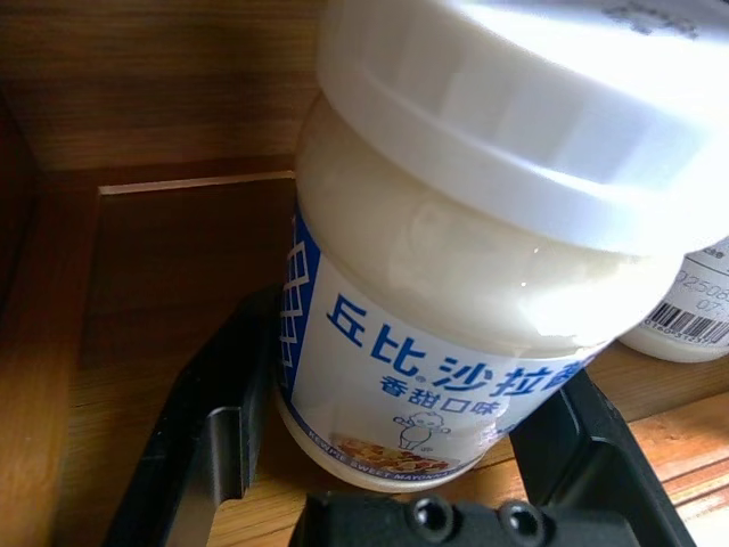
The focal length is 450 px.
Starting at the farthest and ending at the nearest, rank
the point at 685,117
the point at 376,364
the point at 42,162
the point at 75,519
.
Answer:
1. the point at 42,162
2. the point at 75,519
3. the point at 376,364
4. the point at 685,117

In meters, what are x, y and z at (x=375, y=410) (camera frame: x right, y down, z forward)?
(0.002, 0.021, 0.071)

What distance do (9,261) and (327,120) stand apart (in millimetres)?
127

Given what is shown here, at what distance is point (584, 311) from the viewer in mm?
56

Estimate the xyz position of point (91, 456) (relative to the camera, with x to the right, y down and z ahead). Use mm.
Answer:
(-63, 42, 102)

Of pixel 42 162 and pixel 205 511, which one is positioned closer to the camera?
pixel 205 511

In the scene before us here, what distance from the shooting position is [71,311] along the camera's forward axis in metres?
0.129

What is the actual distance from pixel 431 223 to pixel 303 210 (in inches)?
0.78

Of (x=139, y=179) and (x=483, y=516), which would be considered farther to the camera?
(x=139, y=179)

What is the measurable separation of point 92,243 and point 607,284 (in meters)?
0.153

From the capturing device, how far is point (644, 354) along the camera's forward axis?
0.143m

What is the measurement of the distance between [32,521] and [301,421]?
0.060m

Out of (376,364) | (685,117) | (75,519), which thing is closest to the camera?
(685,117)

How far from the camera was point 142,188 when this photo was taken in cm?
17.0

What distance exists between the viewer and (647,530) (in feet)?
0.211

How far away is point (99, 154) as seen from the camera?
0.161 metres

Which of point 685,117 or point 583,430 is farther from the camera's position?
point 583,430

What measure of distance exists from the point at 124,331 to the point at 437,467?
9.5 centimetres

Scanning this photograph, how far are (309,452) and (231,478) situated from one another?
0.71 inches

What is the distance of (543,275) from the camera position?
5.3 centimetres

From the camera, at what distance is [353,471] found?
0.087 m

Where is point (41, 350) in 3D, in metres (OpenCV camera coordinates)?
(-0.087, 0.020, 0.119)

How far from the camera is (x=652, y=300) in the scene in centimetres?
5.9
